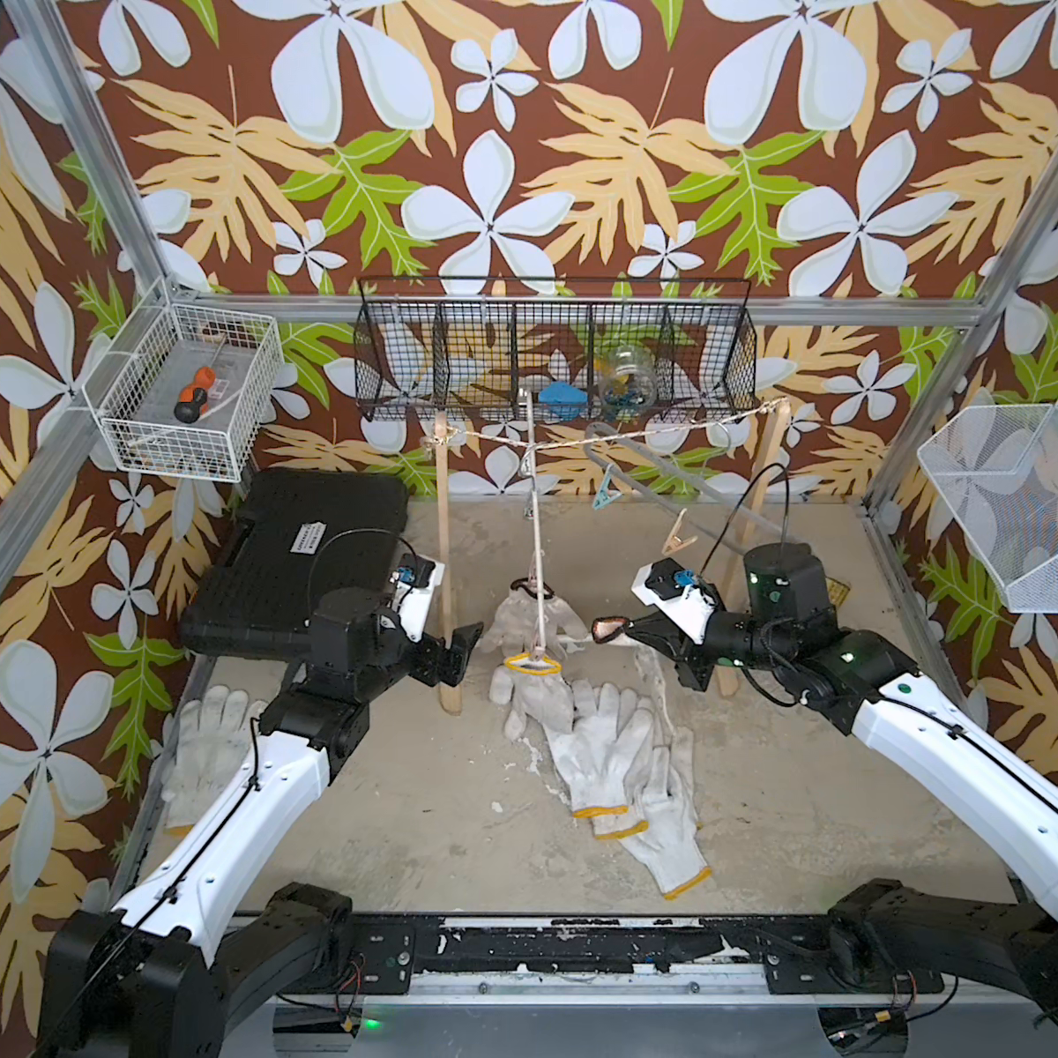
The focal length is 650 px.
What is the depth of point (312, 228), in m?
0.877
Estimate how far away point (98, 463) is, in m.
0.810
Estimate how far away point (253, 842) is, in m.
0.480
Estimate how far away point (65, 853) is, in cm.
74.8
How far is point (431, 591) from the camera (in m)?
0.709
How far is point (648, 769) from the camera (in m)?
0.881
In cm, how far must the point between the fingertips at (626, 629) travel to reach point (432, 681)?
23.0
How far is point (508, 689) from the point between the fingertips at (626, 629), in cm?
23.5
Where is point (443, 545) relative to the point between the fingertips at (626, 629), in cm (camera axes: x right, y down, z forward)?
-22.0, -9.9, 5.8
